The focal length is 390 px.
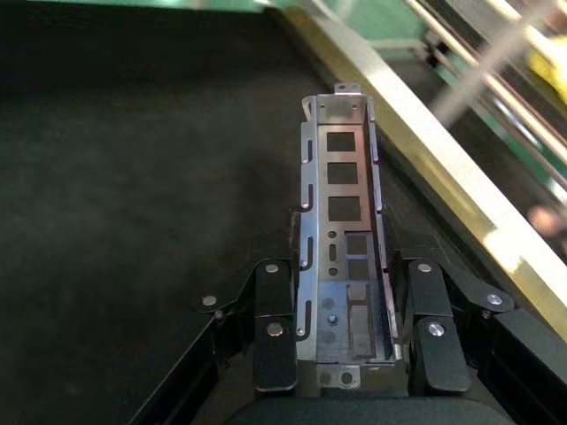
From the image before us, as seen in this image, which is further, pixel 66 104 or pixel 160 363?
pixel 66 104

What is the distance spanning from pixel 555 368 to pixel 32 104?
10.18 inches

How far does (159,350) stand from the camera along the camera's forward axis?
0.090m

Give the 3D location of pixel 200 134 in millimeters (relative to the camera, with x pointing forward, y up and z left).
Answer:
(264, 52, 55)

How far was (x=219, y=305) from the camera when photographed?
10.7 centimetres

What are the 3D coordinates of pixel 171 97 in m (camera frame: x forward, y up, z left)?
(0.268, 0.077, 0.075)

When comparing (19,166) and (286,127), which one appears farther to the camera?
(286,127)

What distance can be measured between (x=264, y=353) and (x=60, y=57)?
237 millimetres

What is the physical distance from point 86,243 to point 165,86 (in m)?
0.127

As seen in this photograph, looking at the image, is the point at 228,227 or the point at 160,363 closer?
the point at 160,363

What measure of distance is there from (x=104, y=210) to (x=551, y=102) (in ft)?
2.886

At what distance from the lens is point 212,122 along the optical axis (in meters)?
0.275

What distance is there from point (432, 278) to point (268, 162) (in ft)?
0.612

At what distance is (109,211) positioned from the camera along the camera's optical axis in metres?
0.209

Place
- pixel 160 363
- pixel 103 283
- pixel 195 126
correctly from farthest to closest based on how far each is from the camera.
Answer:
pixel 195 126 → pixel 103 283 → pixel 160 363

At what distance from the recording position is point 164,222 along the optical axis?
218 mm

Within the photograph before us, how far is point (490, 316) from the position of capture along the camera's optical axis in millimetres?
95

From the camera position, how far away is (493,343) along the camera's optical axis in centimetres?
9.4

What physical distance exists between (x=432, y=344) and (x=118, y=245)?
164 millimetres

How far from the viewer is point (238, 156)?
271mm

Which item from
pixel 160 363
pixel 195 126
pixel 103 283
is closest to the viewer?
pixel 160 363

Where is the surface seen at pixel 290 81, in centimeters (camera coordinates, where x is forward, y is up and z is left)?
(34.2, 11.6, -0.6)

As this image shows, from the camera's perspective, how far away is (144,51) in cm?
27.8
